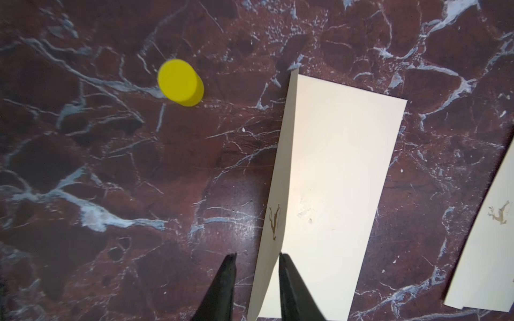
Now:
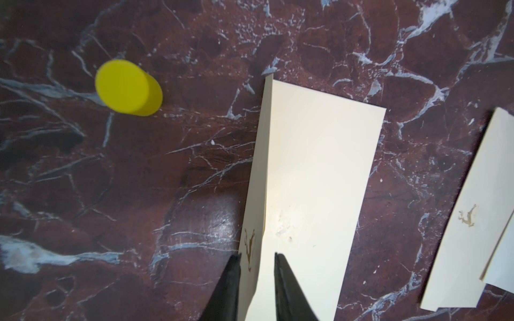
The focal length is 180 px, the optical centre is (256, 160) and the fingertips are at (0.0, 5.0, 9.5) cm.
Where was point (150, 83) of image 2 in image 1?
[197, 77]
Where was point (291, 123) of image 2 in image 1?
[313, 114]
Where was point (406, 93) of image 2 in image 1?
[429, 85]
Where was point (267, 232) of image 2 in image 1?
[290, 212]
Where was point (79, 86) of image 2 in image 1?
[141, 82]
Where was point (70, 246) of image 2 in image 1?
[128, 212]
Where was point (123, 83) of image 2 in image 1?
[178, 78]
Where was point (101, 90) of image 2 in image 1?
[162, 84]
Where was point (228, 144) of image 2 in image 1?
[257, 131]
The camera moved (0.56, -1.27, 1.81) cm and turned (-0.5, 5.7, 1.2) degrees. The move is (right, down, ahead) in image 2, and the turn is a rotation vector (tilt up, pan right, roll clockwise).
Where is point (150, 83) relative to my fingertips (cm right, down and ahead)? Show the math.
Match in image 1: (197, 77)
Lens distortion: small
Without the rotation = (197, 77) rotated by (0.5, -5.7, -1.2) degrees = (174, 73)
Shift in x = 174 - 150 = 24 px
Pixels from centre = 174 - 256 = -82 px
Depth = (focal length × move right - pixels from centre × move ahead) / shift = (180 × 0.56 - (-82) × 1.81) / 24 = (100.8 - (-148.42)) / 24 = 249.22 / 24 = 10.4 cm
Right of the camera ≈ -6.1 cm
Down from the camera ≈ -4.2 cm
From the fingertips = (right, down, depth) - fingertips = (-6.1, -4.2, 10.4) - (0.0, 5.0, 9.5) = (-6.1, -9.2, 0.9) cm
If I closed now, would that point be between the fingertips? no
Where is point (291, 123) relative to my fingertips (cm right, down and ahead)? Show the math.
Match in image 1: (313, 114)
Lens distortion: small
Without the rotation = (313, 114) rotated by (0.5, -5.7, -1.2) degrees = (293, 113)
Shift in y = 113 - 123 = -10 px
Pixels from centre = 113 - 160 = -47 px
Depth = (focal length × move down - pixels from centre × move ahead) / shift = (180 × (-1.27) - (-47) × 1.81) / (-10) = (-228.6 - (-85.07)) / (-10) = -143.53 / (-10) = 14.4 cm
Right of the camera ≈ 2.8 cm
Down from the camera ≈ -2.7 cm
From the fingertips = (right, down, depth) - fingertips = (2.8, -2.7, 14.4) - (0.0, 5.0, 9.5) = (2.8, -7.7, 4.9) cm
If I closed now, would that point be between the fingertips? no
